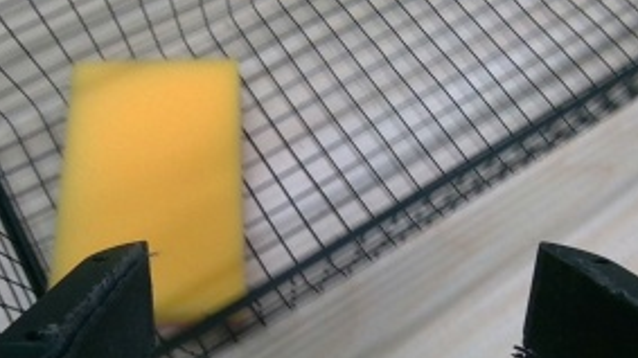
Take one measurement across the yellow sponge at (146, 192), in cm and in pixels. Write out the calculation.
Real span: about 6.9 cm
Edges: (59, 192), (242, 192)
Span in the image = 242 - 59 = 183 px
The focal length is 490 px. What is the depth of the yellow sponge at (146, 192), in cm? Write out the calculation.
Depth = focal length * real span / span in the image = 490 * 6.9 / 183 = 18.5 cm
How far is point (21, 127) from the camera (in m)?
0.227
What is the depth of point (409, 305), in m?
0.207
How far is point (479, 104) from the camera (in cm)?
23.3
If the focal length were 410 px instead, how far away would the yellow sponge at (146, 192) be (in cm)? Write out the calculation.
Depth = focal length * real span / span in the image = 410 * 6.9 / 183 = 15.5 cm
